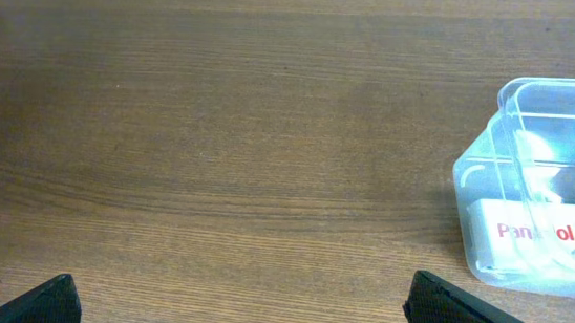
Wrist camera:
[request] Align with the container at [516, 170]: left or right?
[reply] right
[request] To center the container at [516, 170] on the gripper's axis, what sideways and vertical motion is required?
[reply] 0.171 m right; 0.021 m down
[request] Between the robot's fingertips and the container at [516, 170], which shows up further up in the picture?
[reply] the container at [516, 170]
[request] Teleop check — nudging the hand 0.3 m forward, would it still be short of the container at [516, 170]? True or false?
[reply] false
